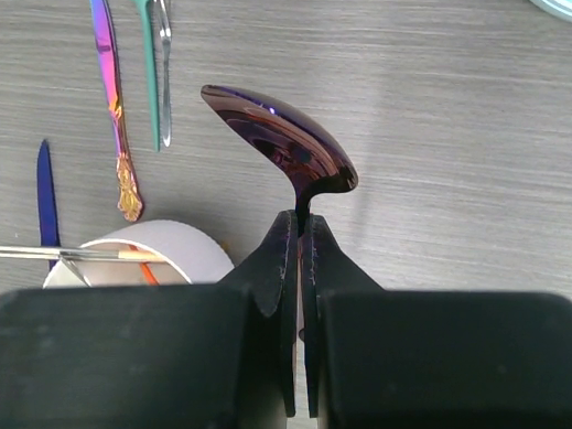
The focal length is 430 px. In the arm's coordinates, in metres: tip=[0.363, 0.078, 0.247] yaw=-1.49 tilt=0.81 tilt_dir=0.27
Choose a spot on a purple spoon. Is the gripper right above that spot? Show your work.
Purple spoon: at (315, 164)
Where the gripper would land: (359, 171)
Offset right in the image ≈ 0.008 m (as if seen from straight overhead; perspective puts the point's pixel left of the landing spot)
Offset up in the image ≈ 0.021 m
Image right, in the arm's axes = (cos(yaw), sin(yaw)) = (cos(-1.49), sin(-1.49)) = (0.081, -0.997)
Image up, in the arm's axes = (-sin(yaw), cos(yaw)) = (0.997, 0.081)
Move = offset right × image right + offset up × image up = 0.008 × (0.081, -0.997) + 0.021 × (0.997, 0.081) = (0.022, -0.006) m
Target = tip + move = (0.363, 0.078) + (0.022, -0.006) = (0.385, 0.072) m
Length of the move = √(0.022² + (-0.006)²) = 0.023 m
Lined up (within 0.02 m)? 0.023 ≥ 0.02, so no
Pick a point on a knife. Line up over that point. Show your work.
Knife: at (129, 199)
Where the gripper would land: (359, 171)
Offset right in the image ≈ -0.219 m
Offset up in the image ≈ -0.032 m
Image right, in the arm's axes = (cos(yaw), sin(yaw)) = (cos(-1.49), sin(-1.49)) = (0.081, -0.997)
Image up, in the arm's axes = (-sin(yaw), cos(yaw)) = (0.997, 0.081)
Move = offset right × image right + offset up × image up = -0.219 × (0.081, -0.997) + (-0.032) × (0.997, 0.081) = (-0.050, 0.216) m
Target = tip + move = (0.363, 0.078) + (-0.050, 0.216) = (0.313, 0.294) m
Length of the move = √((-0.050)² + 0.216²) = 0.222 m
Lined up before moving (within 0.02 m)? 0.222 ≥ 0.02, so no
